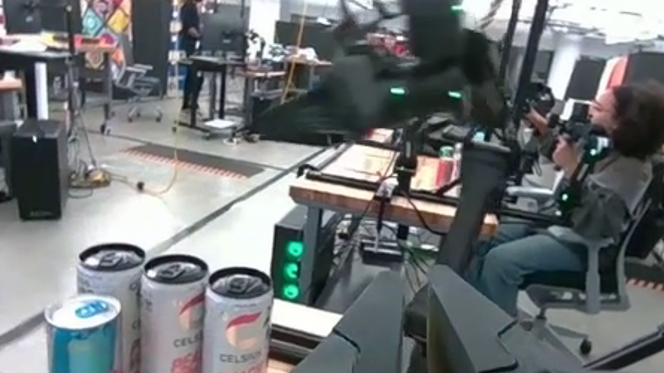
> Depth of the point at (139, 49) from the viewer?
approx. 548 cm
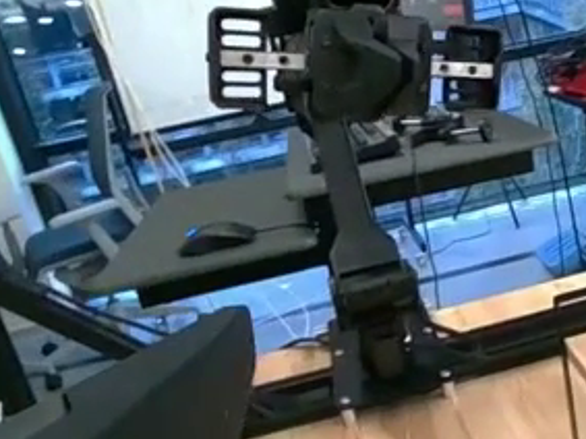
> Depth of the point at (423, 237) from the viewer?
approx. 348 cm
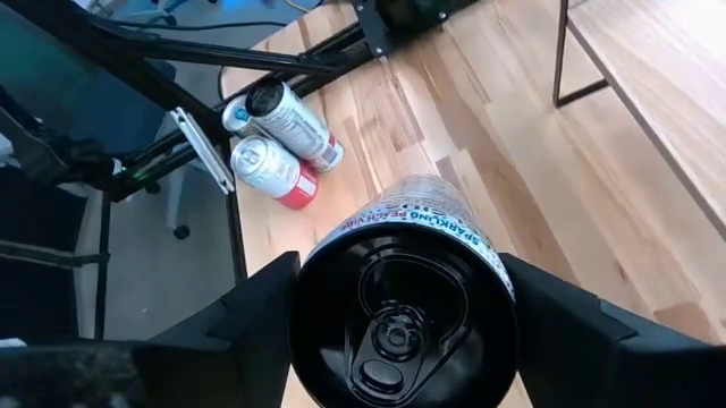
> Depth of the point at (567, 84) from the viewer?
approx. 45 cm
